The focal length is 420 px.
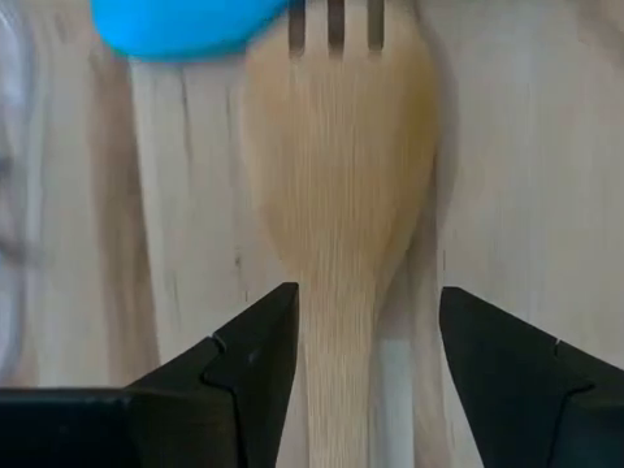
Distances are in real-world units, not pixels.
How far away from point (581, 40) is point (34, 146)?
7.34 inches

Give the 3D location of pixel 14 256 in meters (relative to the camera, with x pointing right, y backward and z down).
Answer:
(-0.103, -0.149, 0.008)

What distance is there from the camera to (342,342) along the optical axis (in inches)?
5.49

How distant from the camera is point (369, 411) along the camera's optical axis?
5.82 inches

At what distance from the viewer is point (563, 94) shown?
13.6cm

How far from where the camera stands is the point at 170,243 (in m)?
0.15

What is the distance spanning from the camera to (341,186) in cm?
13.2

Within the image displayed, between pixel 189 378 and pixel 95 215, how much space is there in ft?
0.34

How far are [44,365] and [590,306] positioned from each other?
194mm

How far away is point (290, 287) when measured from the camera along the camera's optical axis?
10.5 centimetres

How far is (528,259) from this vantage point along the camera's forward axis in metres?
0.14

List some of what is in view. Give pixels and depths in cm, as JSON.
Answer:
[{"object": "wooden fork", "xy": [336, 169], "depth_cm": 13.2}, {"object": "teal spatula", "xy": [180, 24], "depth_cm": 13.5}]

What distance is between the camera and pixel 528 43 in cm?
13.5

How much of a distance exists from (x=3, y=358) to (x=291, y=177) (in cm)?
12.1

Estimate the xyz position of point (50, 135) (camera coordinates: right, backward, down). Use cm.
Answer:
(-8.8, -14.5, -3.3)
